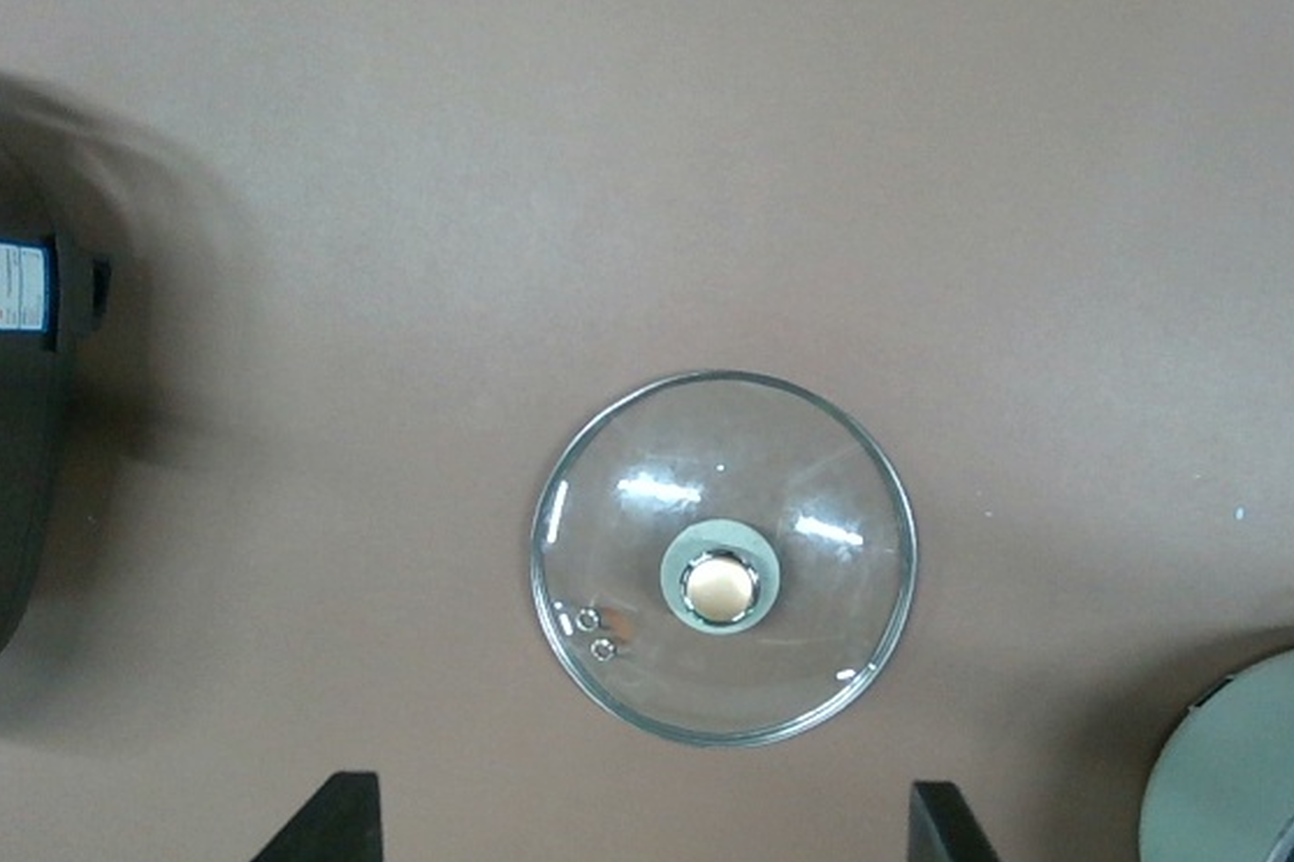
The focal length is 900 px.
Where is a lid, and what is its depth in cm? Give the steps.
Pixel: (724, 548)
Endpoints: (534, 558), (914, 558)
Size in pixels = 914 − 534 = 380 px
True size ≈ 23.9 cm
Depth = focal length × true size ÷ size in pixels = 900 × 23.9 ÷ 380 = 56.6 cm
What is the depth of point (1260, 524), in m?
0.56
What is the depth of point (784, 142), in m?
0.53
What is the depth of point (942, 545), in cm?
56.4
